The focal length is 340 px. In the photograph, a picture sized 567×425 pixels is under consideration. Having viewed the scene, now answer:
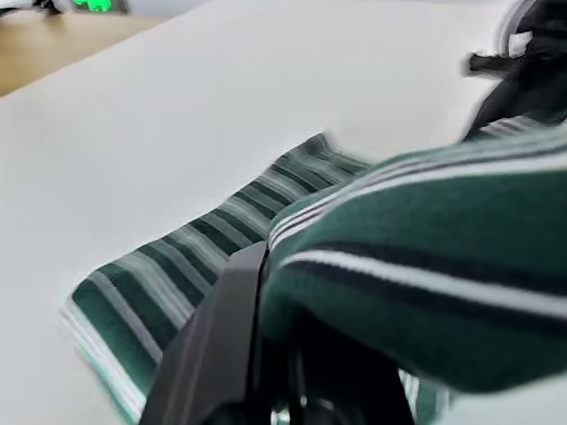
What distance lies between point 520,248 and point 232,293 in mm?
50

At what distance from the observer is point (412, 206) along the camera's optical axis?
6.1cm

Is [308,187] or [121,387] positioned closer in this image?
[121,387]

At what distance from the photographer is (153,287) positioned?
178mm

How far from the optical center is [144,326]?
0.161 m

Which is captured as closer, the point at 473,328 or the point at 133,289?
the point at 473,328

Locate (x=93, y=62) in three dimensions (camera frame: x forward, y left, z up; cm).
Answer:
(47.3, 25.5, 20.0)

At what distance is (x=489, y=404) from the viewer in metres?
0.140

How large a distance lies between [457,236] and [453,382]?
24mm

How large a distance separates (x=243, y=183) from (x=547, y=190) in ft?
0.754

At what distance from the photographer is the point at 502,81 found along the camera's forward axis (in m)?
0.194

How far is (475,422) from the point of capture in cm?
13.5

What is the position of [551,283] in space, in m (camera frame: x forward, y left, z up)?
(0.043, -0.036, -0.009)

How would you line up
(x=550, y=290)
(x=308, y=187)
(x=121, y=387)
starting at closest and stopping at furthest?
(x=550, y=290) → (x=121, y=387) → (x=308, y=187)

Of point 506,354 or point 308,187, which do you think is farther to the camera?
point 308,187

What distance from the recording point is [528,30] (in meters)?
0.182

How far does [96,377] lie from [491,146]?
0.176m

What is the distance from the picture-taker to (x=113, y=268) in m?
0.196

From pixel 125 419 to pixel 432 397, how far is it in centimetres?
13.4

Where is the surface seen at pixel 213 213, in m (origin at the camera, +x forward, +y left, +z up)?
(0.230, 0.048, -0.001)

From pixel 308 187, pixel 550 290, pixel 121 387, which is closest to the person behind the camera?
pixel 550 290

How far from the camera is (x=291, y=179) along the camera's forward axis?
254mm
